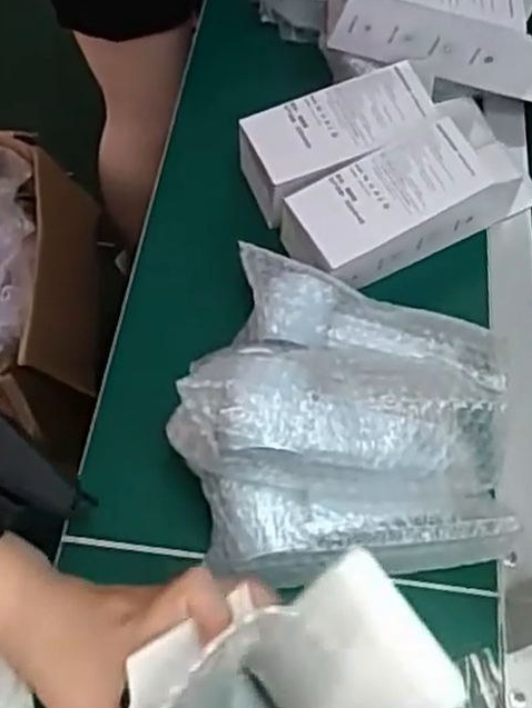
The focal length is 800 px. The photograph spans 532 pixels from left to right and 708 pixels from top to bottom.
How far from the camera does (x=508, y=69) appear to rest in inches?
27.05

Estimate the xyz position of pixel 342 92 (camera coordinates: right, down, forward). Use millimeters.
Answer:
(64, -221, 647)

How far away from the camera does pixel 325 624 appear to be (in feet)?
1.136

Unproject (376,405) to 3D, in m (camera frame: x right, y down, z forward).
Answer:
(0.069, 0.029, 0.504)

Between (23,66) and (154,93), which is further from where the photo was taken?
(23,66)

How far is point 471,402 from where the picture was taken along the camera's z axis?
0.507m

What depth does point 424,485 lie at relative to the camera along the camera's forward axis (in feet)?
1.729

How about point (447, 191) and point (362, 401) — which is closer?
point (362, 401)

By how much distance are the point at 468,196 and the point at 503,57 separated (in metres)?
0.153

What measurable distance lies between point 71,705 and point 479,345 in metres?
0.341

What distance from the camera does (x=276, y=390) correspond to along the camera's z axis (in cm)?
47.9

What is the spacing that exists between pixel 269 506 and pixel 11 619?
0.175 metres

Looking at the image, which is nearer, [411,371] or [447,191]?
[411,371]

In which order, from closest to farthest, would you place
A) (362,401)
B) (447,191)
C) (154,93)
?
(362,401)
(447,191)
(154,93)

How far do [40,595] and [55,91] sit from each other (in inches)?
67.48

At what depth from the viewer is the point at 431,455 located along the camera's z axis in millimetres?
515

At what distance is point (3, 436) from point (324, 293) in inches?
9.99

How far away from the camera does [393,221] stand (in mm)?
607

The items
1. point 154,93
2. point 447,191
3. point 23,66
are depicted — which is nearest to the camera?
point 447,191

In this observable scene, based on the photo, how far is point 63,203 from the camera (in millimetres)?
1167

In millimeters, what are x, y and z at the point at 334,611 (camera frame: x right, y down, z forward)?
(29, 102, 345)

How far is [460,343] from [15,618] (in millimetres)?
330

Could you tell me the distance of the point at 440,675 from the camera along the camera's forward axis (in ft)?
1.078
